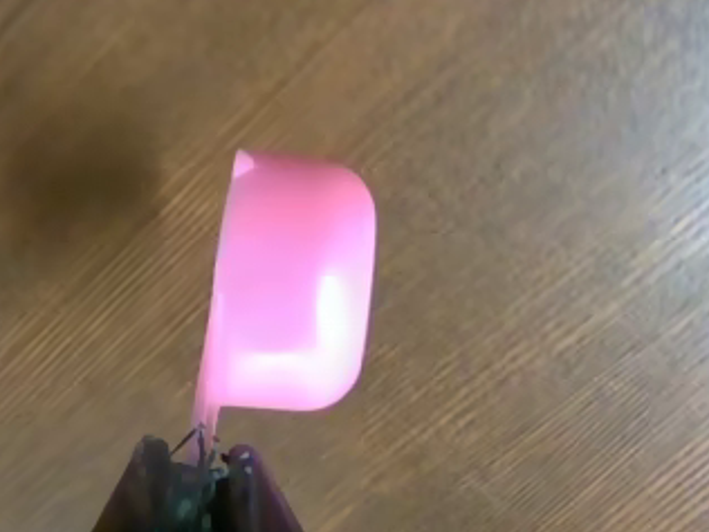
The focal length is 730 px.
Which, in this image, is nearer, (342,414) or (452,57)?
(452,57)

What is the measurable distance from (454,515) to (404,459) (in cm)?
2.2

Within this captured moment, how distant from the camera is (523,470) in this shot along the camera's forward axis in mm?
229

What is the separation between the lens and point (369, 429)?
0.746ft

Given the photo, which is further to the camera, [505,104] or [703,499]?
[703,499]

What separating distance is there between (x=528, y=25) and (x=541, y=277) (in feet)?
0.23

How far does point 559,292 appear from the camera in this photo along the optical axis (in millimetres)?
219

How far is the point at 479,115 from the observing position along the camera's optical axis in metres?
0.21

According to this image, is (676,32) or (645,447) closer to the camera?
(676,32)

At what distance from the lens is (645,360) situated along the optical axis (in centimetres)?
22.3

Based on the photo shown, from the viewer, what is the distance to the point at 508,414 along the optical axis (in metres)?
0.23

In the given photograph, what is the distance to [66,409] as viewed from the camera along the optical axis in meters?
0.23

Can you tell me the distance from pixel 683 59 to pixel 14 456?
0.23 metres

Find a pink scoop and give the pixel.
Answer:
[290, 295]

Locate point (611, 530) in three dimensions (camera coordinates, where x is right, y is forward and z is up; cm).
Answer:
(7.2, 23.3, -7.6)

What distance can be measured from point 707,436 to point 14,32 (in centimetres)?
23.1

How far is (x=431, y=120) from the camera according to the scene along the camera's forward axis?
20.9cm

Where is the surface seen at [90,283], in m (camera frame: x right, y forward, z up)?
(-0.082, 0.219, -0.006)
